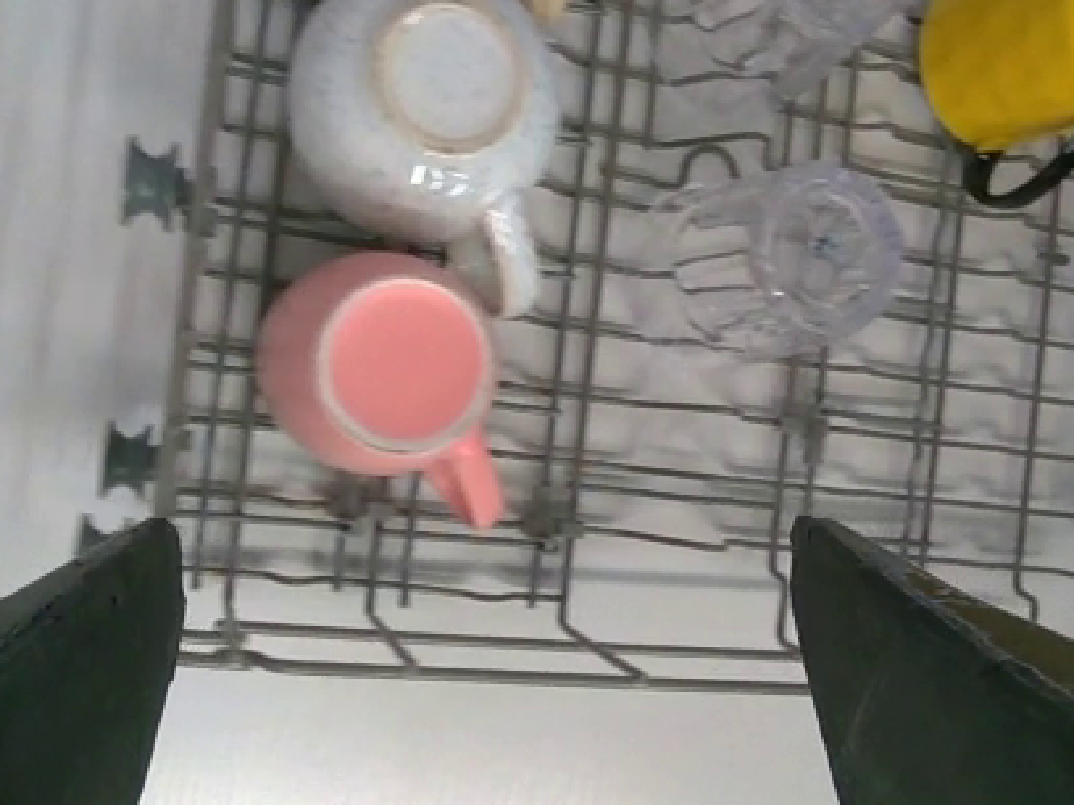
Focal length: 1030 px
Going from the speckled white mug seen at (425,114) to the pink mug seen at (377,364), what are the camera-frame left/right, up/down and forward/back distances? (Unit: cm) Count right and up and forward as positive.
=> (-1, -8, -1)
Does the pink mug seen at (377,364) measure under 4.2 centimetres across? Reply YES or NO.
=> NO.
